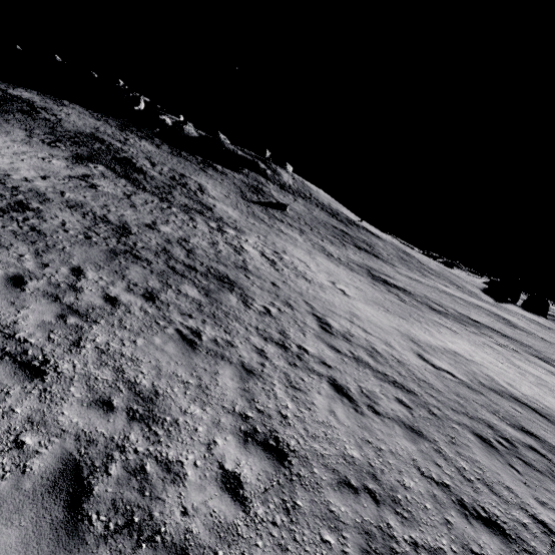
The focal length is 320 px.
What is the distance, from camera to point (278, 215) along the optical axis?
4030 cm

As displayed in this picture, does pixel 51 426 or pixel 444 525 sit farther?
pixel 444 525

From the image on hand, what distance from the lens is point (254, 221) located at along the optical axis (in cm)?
3199

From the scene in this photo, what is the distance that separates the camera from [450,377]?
39.6 feet

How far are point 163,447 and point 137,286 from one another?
609cm

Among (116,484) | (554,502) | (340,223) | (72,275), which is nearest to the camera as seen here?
(116,484)

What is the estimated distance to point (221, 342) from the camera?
836cm

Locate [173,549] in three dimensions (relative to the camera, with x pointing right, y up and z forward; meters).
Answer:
(-1.12, -2.97, 3.58)

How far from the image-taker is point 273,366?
8.12 metres

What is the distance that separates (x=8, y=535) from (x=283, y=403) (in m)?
4.45

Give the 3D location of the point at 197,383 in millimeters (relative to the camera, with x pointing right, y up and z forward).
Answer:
(-1554, -2079, 6413)

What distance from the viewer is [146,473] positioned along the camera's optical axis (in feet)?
14.1

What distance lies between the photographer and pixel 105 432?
15.3 feet

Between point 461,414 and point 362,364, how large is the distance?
10.3 ft

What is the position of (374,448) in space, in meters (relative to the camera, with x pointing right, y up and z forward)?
(1.96, -3.44, 6.40)

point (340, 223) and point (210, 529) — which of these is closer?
point (210, 529)

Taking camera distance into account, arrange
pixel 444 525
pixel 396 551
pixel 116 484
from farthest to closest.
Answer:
1. pixel 444 525
2. pixel 396 551
3. pixel 116 484

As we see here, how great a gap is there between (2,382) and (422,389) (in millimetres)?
10232

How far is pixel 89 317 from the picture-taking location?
732 centimetres

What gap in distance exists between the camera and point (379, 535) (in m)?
4.62

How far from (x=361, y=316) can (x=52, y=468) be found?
1387 centimetres

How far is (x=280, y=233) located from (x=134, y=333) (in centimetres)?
2492

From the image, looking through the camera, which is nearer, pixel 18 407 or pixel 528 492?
pixel 18 407
